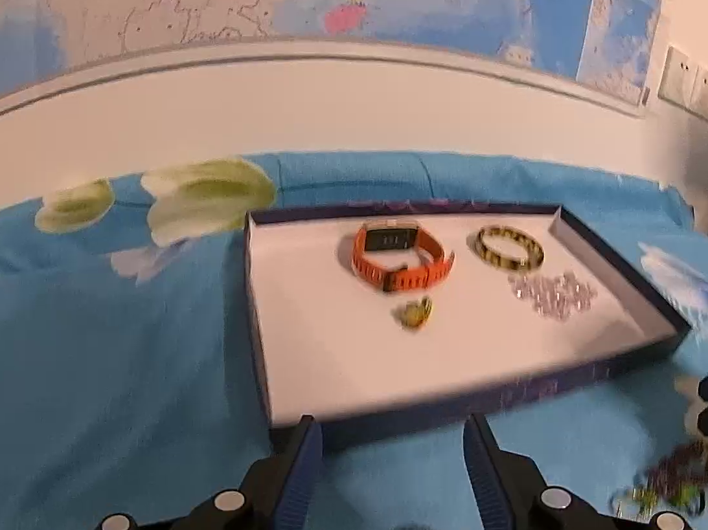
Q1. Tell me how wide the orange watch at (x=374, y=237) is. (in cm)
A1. 7.2

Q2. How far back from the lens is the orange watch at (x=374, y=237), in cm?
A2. 29.1

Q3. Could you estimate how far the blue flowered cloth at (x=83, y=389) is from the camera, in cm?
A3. 17.0

